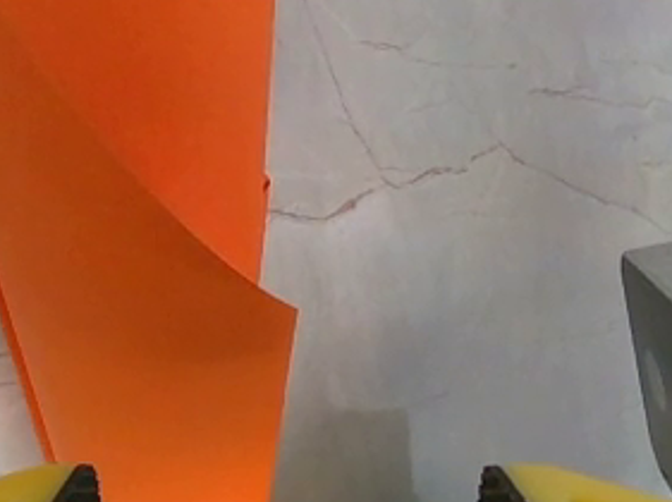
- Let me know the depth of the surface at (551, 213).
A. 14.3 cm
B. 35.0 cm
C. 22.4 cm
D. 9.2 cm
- C
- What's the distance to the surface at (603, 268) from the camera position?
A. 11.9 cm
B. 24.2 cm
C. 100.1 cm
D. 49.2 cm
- B
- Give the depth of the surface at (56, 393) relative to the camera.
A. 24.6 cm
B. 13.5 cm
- B
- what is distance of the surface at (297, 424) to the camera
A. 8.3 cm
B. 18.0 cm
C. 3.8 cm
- B
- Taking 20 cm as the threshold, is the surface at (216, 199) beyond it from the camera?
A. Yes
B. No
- B
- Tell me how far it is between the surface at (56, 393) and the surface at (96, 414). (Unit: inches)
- 0.3 in.
